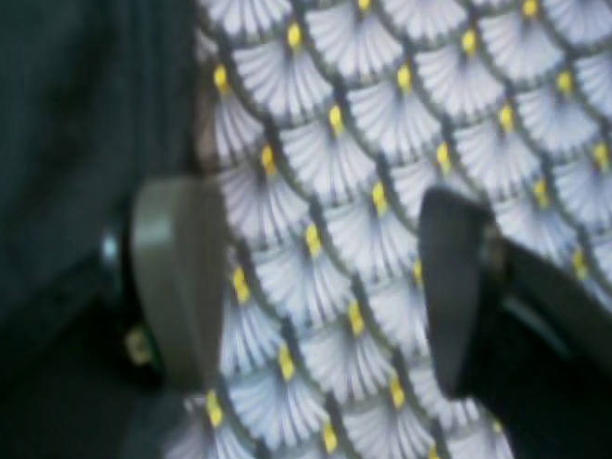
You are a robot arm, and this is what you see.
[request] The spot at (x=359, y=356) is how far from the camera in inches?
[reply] 7 in, roughly.
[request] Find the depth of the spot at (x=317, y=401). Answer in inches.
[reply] The spot at (x=317, y=401) sits about 7 in away.
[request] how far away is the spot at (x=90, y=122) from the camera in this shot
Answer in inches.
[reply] Around 6 in.
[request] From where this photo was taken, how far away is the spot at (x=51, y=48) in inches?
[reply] Close to 6 in.
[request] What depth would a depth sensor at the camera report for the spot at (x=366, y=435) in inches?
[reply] Roughly 7 in.
